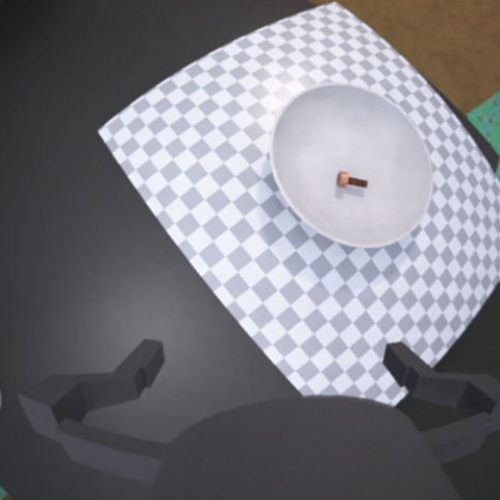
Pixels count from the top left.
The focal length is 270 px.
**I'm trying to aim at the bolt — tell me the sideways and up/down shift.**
Right 7.3 centimeters, up 8.3 centimeters

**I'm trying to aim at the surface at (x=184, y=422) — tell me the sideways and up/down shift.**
Left 8.1 centimeters, down 15.1 centimeters

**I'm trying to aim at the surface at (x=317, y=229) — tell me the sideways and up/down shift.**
Right 4.0 centimeters, up 4.0 centimeters

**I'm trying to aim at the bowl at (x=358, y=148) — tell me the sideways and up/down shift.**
Right 9.6 centimeters, up 11.9 centimeters

